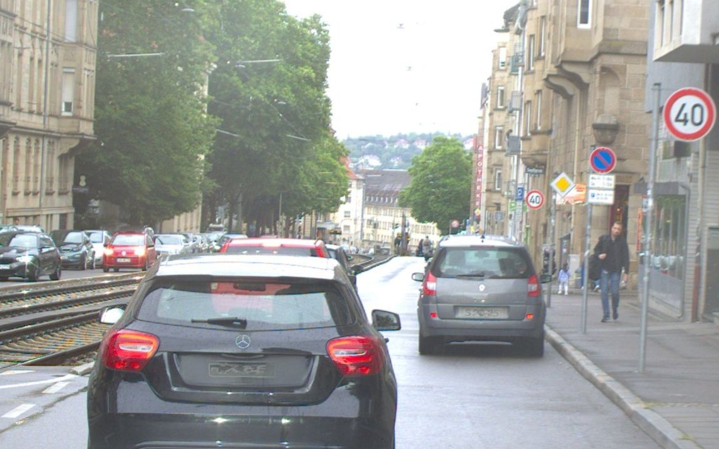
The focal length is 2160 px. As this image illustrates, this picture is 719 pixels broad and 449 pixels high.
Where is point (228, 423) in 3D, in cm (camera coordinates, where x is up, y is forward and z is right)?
(-106, 1157, -70)

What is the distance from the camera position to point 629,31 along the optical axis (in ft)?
214

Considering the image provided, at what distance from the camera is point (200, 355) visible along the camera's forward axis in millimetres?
11643

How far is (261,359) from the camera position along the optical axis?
38.2 ft

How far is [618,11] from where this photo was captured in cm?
6938

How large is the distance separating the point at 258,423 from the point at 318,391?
0.36 m

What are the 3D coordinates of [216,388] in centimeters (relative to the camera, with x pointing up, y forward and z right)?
(-88, 1163, -77)

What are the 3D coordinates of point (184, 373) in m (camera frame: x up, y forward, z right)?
(-0.79, 11.55, -0.94)

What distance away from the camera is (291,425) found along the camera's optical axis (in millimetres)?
11665

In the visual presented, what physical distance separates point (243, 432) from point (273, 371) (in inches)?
14.6

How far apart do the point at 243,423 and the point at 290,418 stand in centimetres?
27

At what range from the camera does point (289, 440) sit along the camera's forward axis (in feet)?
38.0

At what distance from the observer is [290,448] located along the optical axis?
37.9 feet

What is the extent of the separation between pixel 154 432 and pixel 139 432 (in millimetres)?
85

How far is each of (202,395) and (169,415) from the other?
8.5 inches

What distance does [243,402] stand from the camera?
457 inches

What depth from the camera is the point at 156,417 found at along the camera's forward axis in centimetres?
1161

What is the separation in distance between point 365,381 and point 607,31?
59405 mm
